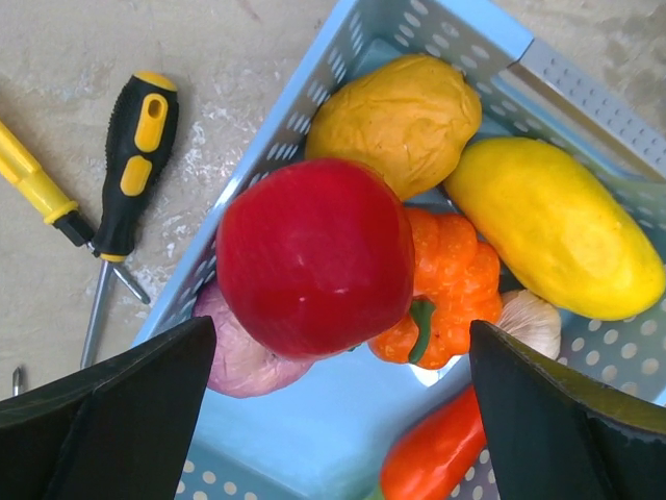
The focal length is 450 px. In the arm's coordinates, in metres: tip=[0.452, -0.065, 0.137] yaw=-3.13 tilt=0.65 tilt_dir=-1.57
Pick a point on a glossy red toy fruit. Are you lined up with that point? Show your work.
Glossy red toy fruit: pixel (315, 252)
Where the gripper would land if it went straight down: (340, 324)
Error right in the image: about -0.008 m
Error up in the image: about 0.024 m
Image right, in the arm's axes = (cos(yaw), sin(yaw)) = (cos(-3.13), sin(-3.13)) = (-1.000, -0.012)
Image up, in the arm's axes = (-sin(yaw), cos(yaw)) = (0.012, -1.000)
Move = error right * image right + error up * image up = -0.008 * (-1.000, -0.012) + 0.024 * (0.012, -1.000) = (0.008, -0.024) m
Goal = tip + move = (0.452, -0.065) + (0.008, -0.024) = (0.460, -0.089) m
Length of the move = sqrt(0.008^2 + (-0.024)^2) = 0.025 m
Lined up (within 0.02 m)? 0.025 >= 0.02, so no
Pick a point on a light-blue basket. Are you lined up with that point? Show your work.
Light-blue basket: pixel (287, 445)
Where the gripper would land if it went straight down: (340, 324)
Error right in the image: about -0.038 m
Error up in the image: about -0.129 m
Image right, in the arm's axes = (cos(yaw), sin(yaw)) = (cos(-3.13), sin(-3.13)) = (-1.000, -0.012)
Image up, in the arm's axes = (-sin(yaw), cos(yaw)) = (0.012, -1.000)
Move = error right * image right + error up * image up = -0.038 * (-1.000, -0.012) + (-0.129) * (0.012, -1.000) = (0.036, 0.129) m
Goal = tip + move = (0.452, -0.065) + (0.036, 0.129) = (0.488, 0.064) m
Length of the move = sqrt(0.036^2 + 0.129^2) = 0.134 m
Lined up (within 0.02 m)? 0.134 >= 0.02, so no
